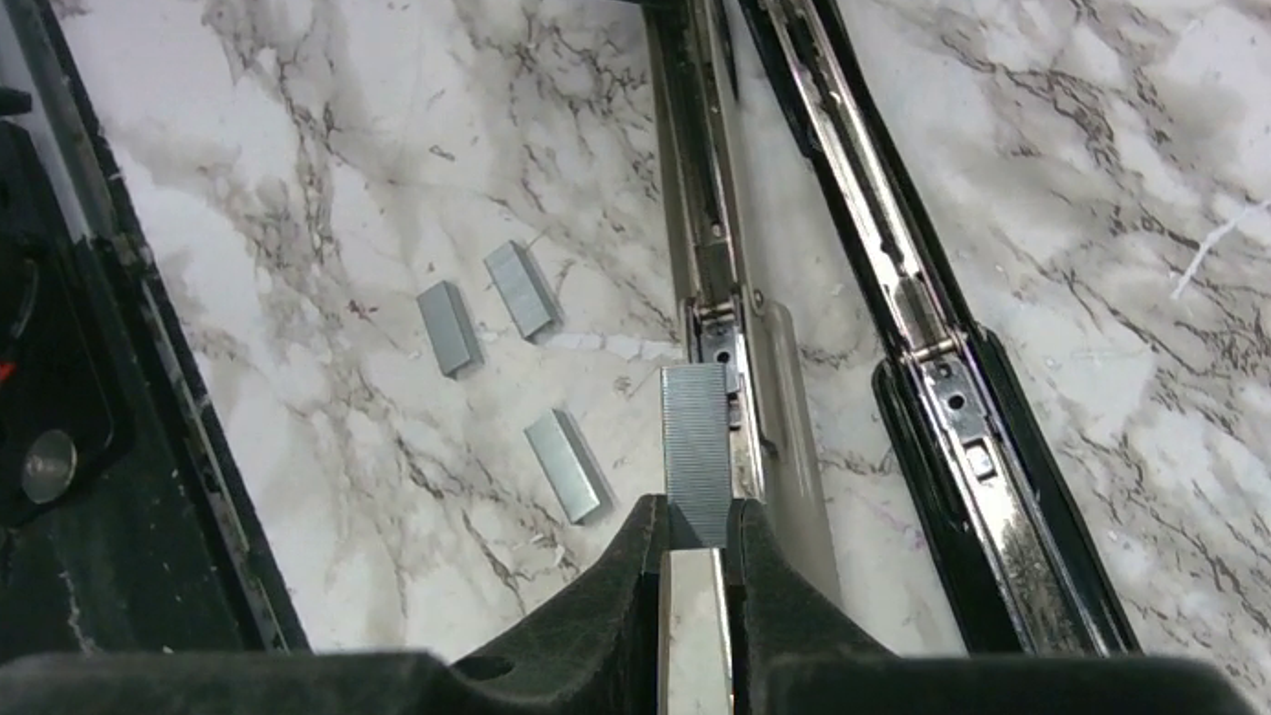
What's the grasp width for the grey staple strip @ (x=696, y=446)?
Around 1.2 centimetres, I'd say.

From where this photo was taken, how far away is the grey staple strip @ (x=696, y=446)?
The camera is 15.2 centimetres from the grey staple strip @ (x=696, y=446).

